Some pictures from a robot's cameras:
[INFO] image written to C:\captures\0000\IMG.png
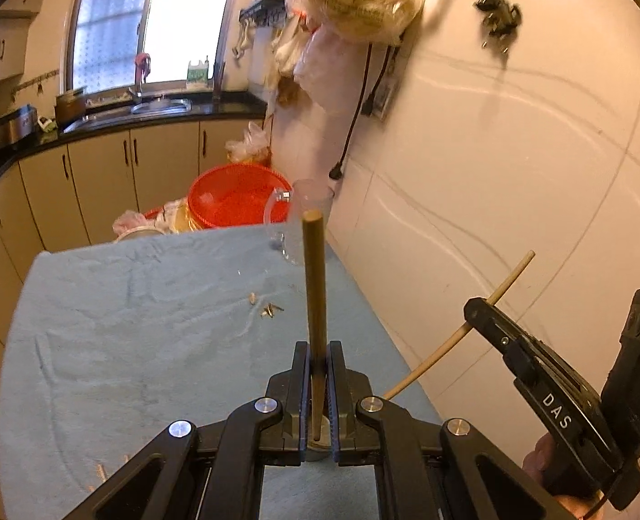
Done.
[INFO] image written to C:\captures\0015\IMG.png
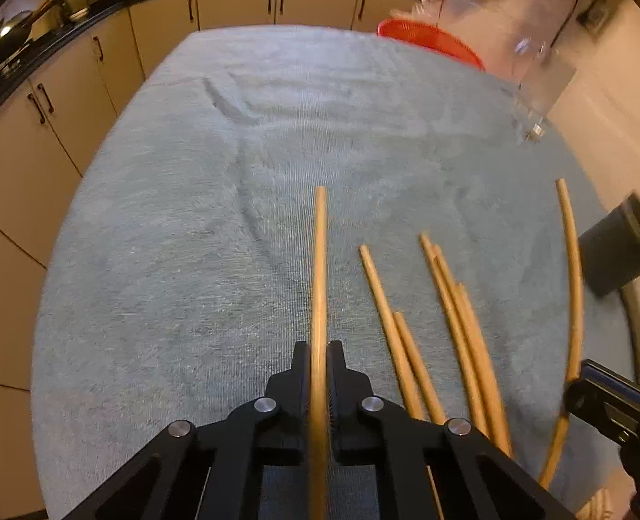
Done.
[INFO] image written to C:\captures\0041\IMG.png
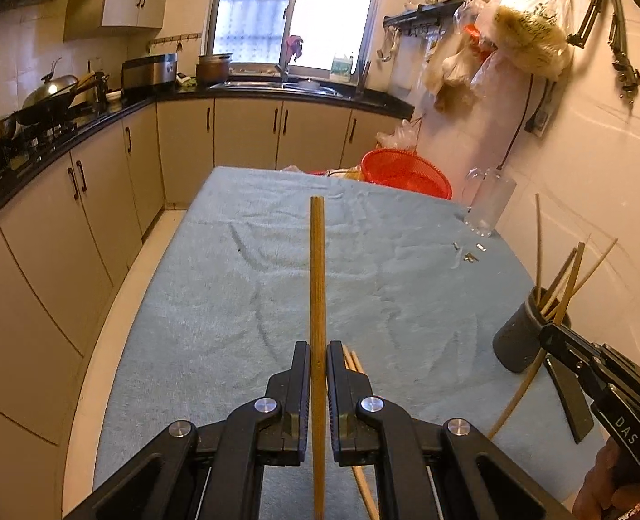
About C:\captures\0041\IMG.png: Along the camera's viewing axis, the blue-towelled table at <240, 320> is 30.0 centimeters out.
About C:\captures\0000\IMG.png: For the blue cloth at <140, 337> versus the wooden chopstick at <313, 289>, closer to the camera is the wooden chopstick.
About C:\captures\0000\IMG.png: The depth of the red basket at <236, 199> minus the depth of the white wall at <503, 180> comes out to 61.8 centimeters.
